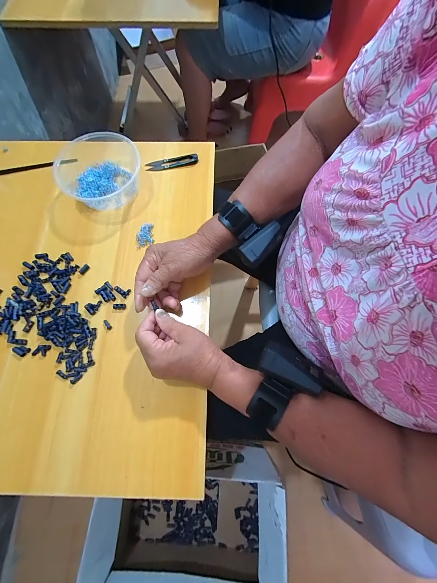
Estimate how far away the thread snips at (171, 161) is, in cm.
45.9
